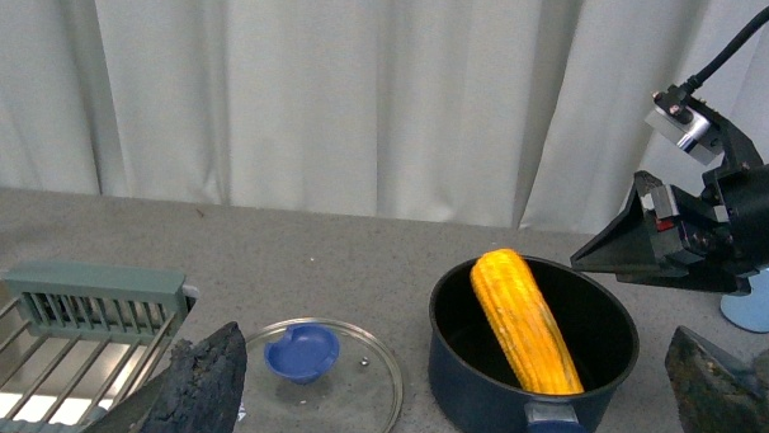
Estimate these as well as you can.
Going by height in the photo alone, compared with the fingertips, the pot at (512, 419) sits lower.
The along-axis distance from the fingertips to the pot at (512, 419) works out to 17.9 centimetres.
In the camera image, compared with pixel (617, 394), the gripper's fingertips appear higher.
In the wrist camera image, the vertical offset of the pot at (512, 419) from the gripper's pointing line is 22.6 centimetres down.
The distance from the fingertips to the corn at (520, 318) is 30.7 centimetres.
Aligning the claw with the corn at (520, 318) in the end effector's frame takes 8.0 centimetres to the right and 17.8 centimetres down.
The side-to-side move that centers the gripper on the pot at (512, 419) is 6.8 centimetres to the right.
